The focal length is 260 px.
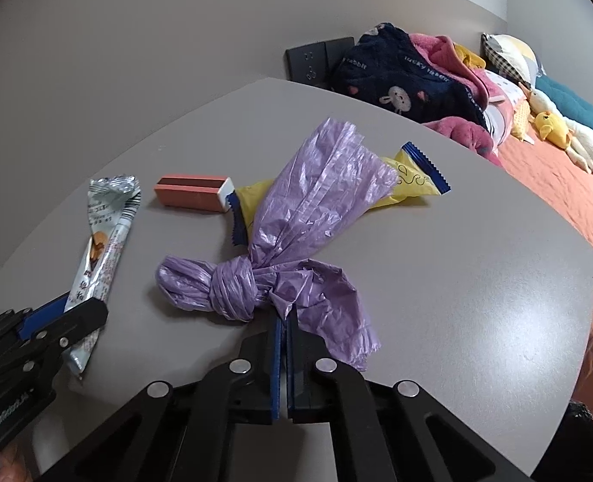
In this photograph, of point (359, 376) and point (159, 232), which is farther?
point (159, 232)

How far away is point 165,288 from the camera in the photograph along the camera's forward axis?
0.413ft

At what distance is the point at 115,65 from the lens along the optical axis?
8.15 inches

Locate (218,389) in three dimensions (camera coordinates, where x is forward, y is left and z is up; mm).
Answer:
(64, 22, -42)

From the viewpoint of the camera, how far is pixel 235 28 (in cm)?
27.8

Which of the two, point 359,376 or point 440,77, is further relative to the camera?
point 440,77

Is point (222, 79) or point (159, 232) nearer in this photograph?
point (159, 232)

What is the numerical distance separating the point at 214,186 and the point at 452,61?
16.80 inches

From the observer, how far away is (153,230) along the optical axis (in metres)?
0.186

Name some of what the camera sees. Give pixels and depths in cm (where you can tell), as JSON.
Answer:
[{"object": "knotted purple plastic bag", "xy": [282, 233], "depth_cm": 12.8}, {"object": "bed", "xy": [560, 199]}, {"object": "orange box", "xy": [192, 191], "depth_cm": 17.7}, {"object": "grey table", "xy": [474, 302], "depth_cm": 12.2}, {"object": "yellow wrapper", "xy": [415, 180], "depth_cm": 16.2}]

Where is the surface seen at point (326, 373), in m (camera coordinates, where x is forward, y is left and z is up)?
(0.073, -0.010, -0.040)

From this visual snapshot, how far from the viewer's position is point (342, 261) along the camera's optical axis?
5.88 inches

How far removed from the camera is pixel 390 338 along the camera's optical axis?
0.393ft

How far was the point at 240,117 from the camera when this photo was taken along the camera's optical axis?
0.920ft

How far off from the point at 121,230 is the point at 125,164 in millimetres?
170

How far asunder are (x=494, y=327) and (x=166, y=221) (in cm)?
23.8

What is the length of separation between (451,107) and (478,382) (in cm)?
37.0

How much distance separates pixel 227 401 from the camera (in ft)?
0.196
